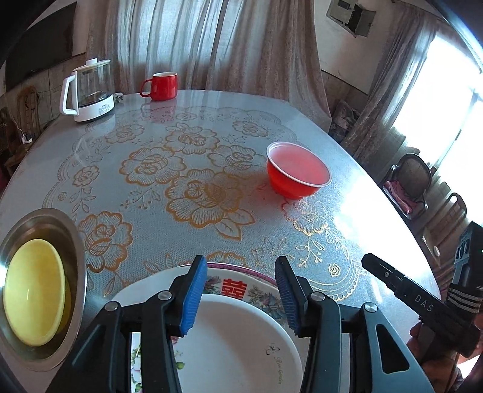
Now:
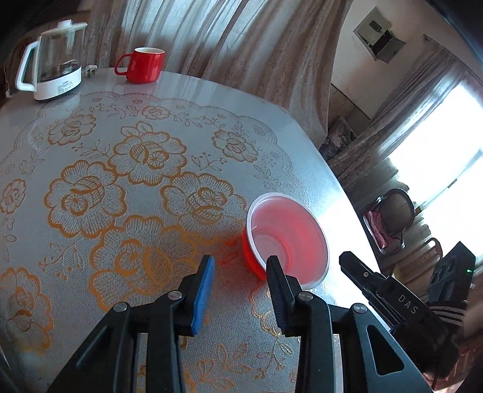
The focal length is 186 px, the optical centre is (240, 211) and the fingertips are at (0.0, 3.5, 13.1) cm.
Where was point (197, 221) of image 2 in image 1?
[235, 169]
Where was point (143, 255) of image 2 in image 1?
[204, 187]
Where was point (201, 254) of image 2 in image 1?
[242, 185]
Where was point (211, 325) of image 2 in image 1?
[257, 224]
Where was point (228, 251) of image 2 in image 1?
[260, 183]
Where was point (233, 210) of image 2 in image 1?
[259, 162]
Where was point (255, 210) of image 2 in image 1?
[271, 150]
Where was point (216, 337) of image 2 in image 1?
[262, 232]
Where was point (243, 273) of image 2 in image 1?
[273, 194]
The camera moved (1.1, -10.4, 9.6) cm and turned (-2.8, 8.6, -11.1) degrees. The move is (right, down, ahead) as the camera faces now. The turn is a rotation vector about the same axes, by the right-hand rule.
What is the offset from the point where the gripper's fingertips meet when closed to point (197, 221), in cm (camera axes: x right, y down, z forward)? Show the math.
Same point in image 1: (235, 169)
Lens distortion: small
Without the rotation = (235, 169) rotated by (2.8, -8.6, 11.1) degrees = (216, 156)
Parallax in y = 156 − 221 = -65 px
Pixels from centre = 156 − 211 = -55 px
Depth = (focal length × move down − pixels from centre × move ahead) / parallax = (186 × (-10.4) − (-55) × 9.6) / (-65) = (-1934.4 − (-528)) / (-65) = -1406.4 / (-65) = 21.6 cm
Right of the camera = (x − centre x) × depth / focal length = (197 − 240) × 21.6 / 186 = -5.0 cm
Down from the camera = (y − centre y) × depth / focal length = (221 − 211) × 21.6 / 186 = 1.2 cm
Offset = (right, down, depth) − fingertips = (-5.0, 1.2, 21.6) − (0.0, 3.5, 13.1) = (-5.0, -2.3, 8.5) cm
Between the fingers? no
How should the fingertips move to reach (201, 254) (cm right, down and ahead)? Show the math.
Same point in image 1: (242, 185)
Lens distortion: small
Without the rotation = (242, 185) rotated by (2.8, -8.6, 11.1) degrees = (220, 174)
Parallax in y = 174 − 254 = -80 px
Pixels from centre = 174 − 211 = -37 px
Depth = (focal length × move down − pixels from centre × move ahead) / parallax = (186 × (-10.4) − (-37) × 9.6) / (-80) = (-1934.4 − (-355.2)) / (-80) = -1579.2 / (-80) = 19.7 cm
Right of the camera ≈ -4.3 cm
Down from the camera ≈ 4.8 cm
Offset = (right, down, depth) − fingertips = (-4.3, 4.8, 19.7) − (0.0, 3.5, 13.1) = (-4.3, 1.3, 6.6) cm
Between the fingers? no
